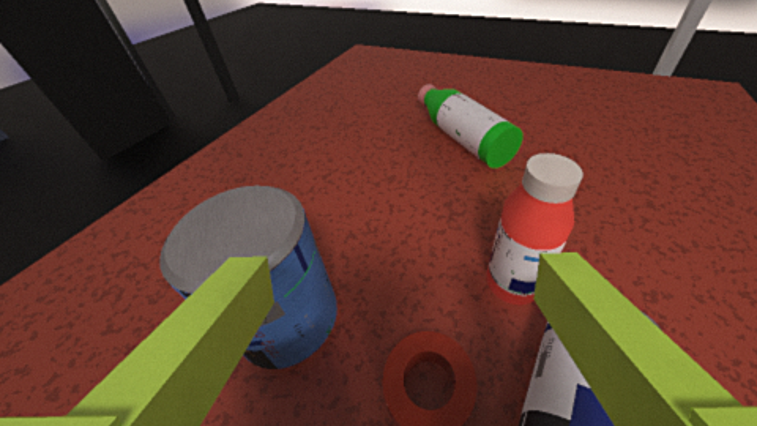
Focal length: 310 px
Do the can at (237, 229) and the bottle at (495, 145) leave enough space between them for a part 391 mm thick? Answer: no
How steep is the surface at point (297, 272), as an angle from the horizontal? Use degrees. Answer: 90 deg
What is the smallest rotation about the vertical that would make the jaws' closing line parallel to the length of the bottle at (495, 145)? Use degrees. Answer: 61 deg
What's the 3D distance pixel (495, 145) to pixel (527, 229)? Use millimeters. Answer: 168 mm
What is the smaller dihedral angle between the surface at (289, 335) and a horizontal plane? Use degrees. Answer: 90 deg
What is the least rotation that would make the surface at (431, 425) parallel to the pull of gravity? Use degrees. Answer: 90 deg
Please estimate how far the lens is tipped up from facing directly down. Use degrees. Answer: 43 deg
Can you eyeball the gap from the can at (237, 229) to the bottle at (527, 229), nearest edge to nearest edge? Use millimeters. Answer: 123 mm
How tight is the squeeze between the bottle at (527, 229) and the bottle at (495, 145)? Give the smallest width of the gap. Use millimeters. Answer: 115 mm
